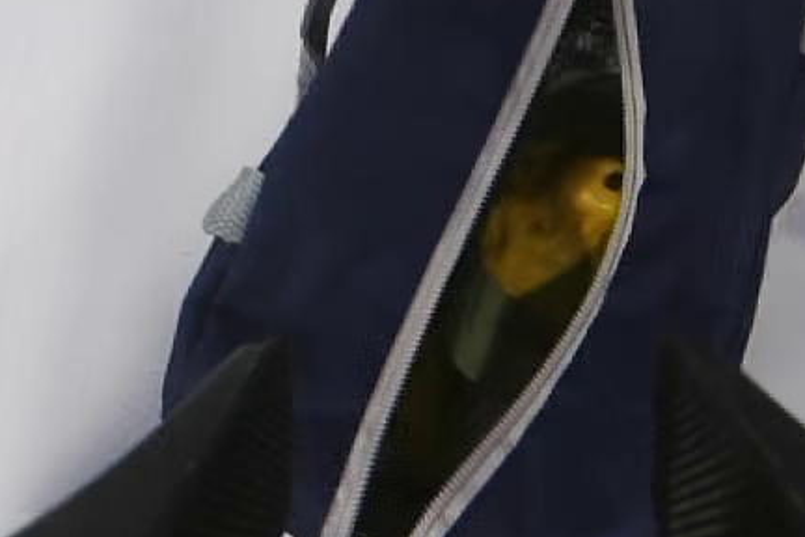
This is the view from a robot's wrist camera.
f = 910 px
* **hand lateral shift for the lunch bag at column 694, row 75:** Right: 61 mm.
* **the pear at column 546, row 222 horizontal side vs hand:** Right.
* **fingers-to-lunch bag at column 694, row 75 vertical offset, tool frame:** Up: 8 mm.
* **range to the pear at column 546, row 222:** 304 mm.
* **gripper advance to level with the lunch bag at column 694, row 75:** 126 mm.
